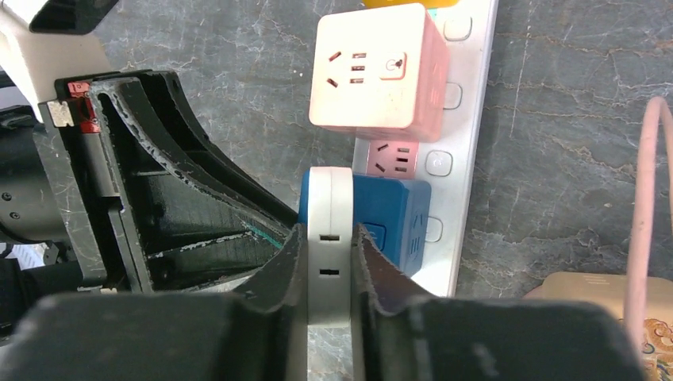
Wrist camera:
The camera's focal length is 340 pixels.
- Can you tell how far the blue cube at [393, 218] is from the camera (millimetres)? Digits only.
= 166
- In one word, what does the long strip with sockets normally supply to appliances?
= Electricity
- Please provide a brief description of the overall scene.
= A wrist-mounted camera looks down on a dark, veined surface where a power strip holds several coloured cube-shaped plugs. Dark gripper fingers meet around a pale object at the bottom centre, and another mechanical gripper extends from the left. A cable and a tan object are visible on the right.
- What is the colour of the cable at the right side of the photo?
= The cable is pink.
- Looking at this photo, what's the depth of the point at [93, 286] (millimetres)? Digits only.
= 150
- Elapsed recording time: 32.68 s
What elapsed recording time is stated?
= 32.68 s
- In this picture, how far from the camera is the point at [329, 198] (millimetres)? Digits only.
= 125
